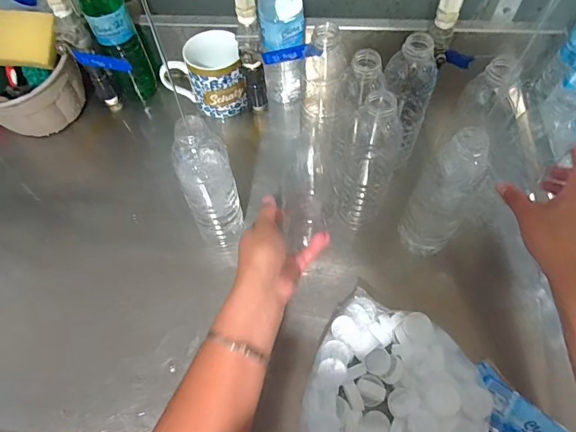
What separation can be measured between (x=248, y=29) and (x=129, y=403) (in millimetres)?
487

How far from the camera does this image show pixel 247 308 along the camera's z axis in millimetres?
350

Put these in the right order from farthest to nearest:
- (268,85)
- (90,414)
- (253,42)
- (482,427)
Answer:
(268,85)
(253,42)
(90,414)
(482,427)

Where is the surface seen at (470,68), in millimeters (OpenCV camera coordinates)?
(228, -184, 519)

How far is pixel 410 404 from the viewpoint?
1.417 feet

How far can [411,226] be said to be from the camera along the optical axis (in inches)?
21.13

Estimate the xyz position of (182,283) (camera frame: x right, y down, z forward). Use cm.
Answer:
(-14.7, 9.5, 57.0)

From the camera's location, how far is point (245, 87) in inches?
25.11

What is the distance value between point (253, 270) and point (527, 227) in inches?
11.49

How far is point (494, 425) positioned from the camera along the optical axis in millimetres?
438

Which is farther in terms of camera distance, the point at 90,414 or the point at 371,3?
the point at 371,3

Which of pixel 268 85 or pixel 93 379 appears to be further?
pixel 268 85

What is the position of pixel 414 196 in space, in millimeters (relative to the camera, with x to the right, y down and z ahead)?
(163, -25, 534)

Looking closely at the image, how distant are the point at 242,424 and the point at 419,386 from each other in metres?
0.210

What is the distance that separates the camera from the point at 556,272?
407 mm

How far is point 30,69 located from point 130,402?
51.8 centimetres

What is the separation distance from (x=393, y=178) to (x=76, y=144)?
0.526 meters

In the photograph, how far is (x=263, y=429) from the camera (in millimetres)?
480

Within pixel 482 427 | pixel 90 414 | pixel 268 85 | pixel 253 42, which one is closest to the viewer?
pixel 482 427

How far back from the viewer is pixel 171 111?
0.728 metres

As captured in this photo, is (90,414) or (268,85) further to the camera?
(268,85)

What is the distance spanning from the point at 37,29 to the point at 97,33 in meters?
0.104

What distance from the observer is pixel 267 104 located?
668 millimetres
